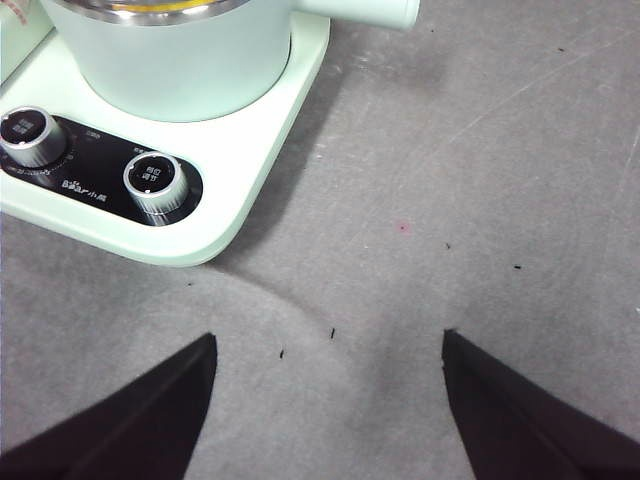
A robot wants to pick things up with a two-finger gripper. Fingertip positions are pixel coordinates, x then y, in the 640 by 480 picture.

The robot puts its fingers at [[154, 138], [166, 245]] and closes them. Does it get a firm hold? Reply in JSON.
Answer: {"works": false, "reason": "blocked"}

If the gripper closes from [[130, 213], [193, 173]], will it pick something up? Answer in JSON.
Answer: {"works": true}

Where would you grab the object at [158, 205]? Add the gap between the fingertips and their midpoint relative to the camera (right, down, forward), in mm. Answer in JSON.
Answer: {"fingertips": [[114, 207], [201, 171]], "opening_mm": 55, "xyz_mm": [-104, -31, 279]}

